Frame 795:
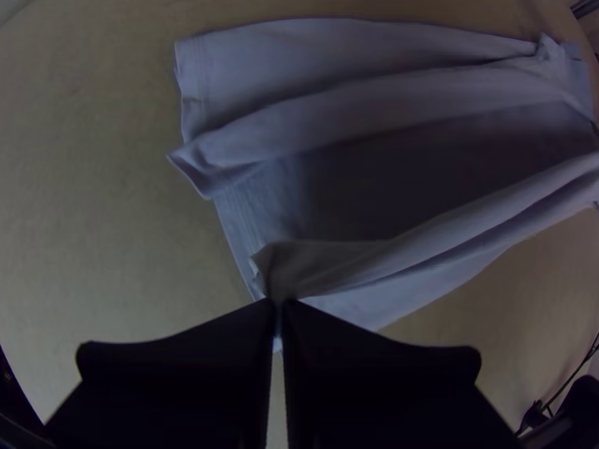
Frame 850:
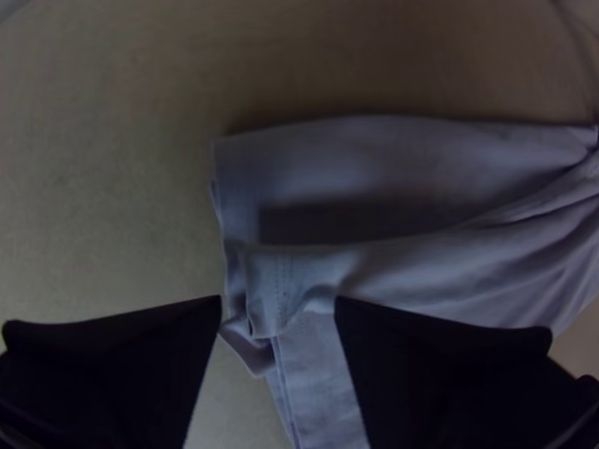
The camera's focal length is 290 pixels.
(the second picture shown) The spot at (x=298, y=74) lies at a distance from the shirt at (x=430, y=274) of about 133 mm.
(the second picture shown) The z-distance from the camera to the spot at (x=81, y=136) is 124 mm.
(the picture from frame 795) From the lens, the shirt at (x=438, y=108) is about 192 mm away.
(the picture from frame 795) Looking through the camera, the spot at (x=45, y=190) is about 160 mm away.
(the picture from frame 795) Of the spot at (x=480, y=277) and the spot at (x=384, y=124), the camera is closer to the spot at (x=384, y=124).
